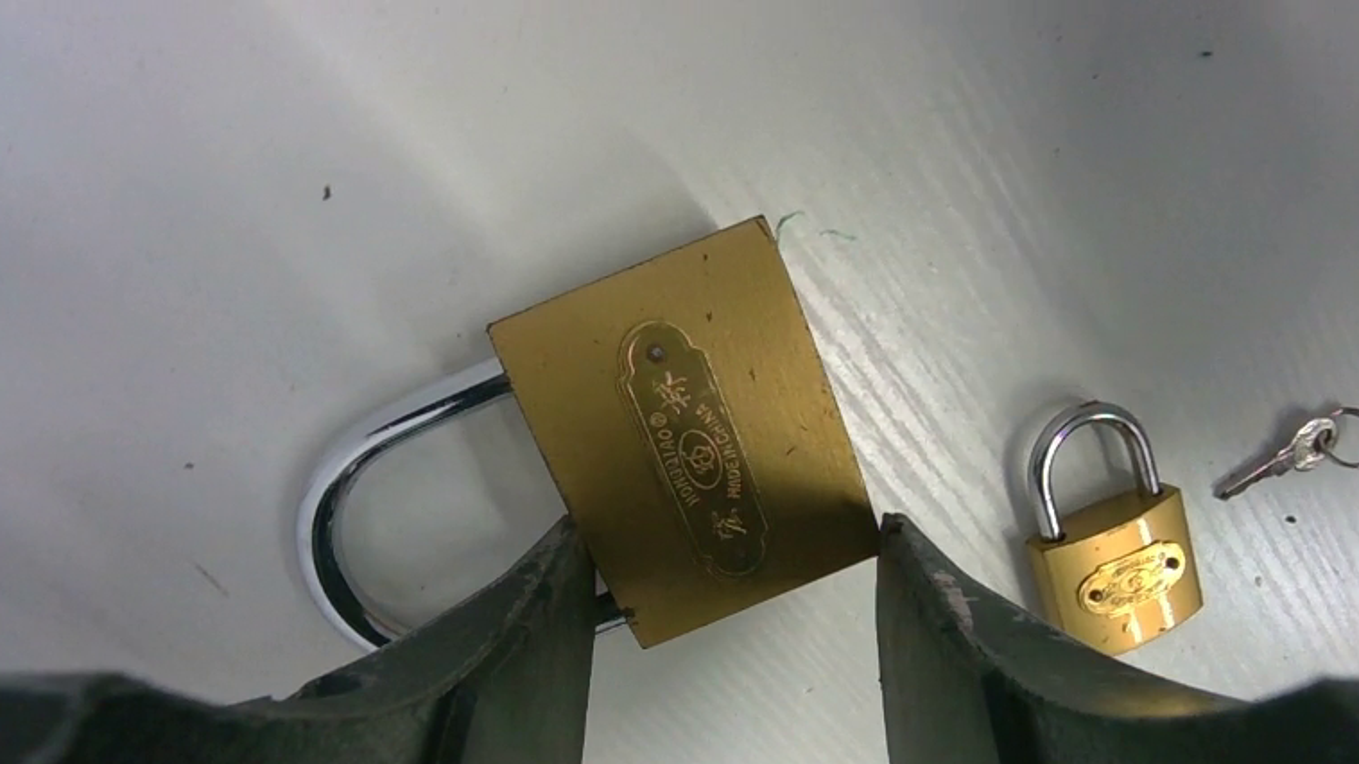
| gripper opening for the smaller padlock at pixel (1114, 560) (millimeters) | 36 |
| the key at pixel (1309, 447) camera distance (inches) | 8 |
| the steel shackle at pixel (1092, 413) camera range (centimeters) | 17 |
